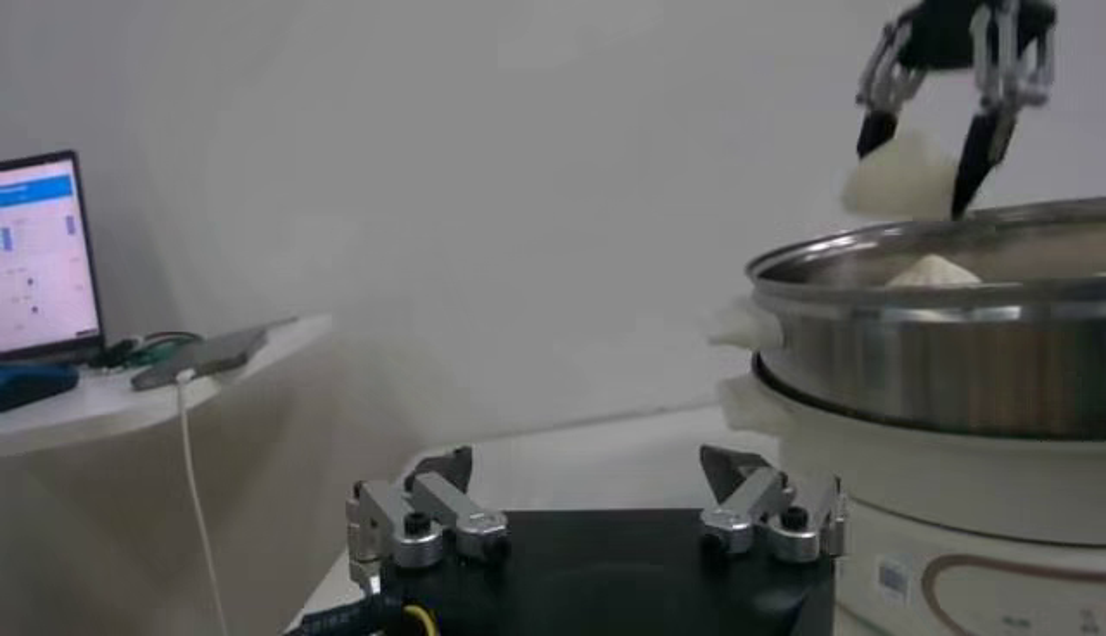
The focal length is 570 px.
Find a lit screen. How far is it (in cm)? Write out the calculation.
Location: (38, 251)
Endpoints: (28, 160), (51, 344)
Span in pixels = √((51 - 28)² + (344 - 160)²) = 185 px
Actual span ≈ 22.7 cm
Depth = focal length × actual span / span in pixels = 570 × 22.7 / 185 = 69.9 cm
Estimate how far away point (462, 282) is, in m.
0.74
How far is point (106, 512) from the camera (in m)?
0.85
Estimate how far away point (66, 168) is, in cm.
69.0
